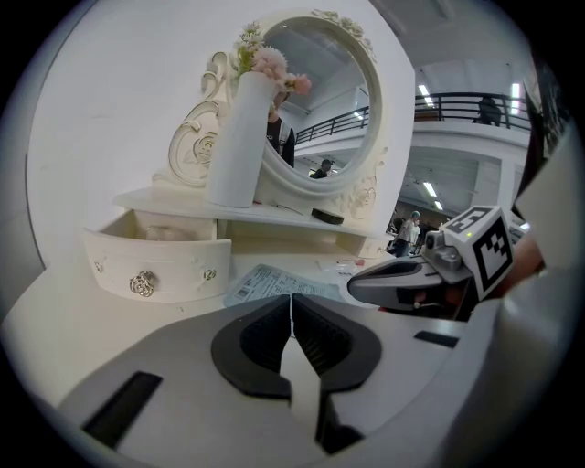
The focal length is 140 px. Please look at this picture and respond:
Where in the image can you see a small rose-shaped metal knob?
[141, 283]

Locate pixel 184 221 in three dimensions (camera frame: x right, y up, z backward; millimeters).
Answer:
(-154, 14, -167)

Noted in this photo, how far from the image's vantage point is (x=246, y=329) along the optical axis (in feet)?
0.20

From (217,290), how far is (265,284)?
0.07 metres

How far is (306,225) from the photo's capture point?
0.28 m

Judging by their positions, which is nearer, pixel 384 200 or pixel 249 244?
pixel 249 244

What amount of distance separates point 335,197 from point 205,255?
397 mm

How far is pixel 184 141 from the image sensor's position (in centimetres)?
20.3

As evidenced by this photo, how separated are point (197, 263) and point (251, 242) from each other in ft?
0.65

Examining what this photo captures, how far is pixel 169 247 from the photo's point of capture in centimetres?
10.0

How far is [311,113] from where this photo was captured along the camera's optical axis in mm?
4379

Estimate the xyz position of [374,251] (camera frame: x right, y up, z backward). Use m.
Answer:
(0.282, -0.069, -0.431)

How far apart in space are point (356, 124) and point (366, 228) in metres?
4.57

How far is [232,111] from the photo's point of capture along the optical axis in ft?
0.56

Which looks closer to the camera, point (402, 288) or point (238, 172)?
point (402, 288)

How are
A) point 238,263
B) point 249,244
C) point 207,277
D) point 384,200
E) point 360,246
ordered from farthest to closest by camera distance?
1. point 384,200
2. point 360,246
3. point 249,244
4. point 238,263
5. point 207,277

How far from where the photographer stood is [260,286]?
187 mm

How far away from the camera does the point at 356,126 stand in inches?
131.04
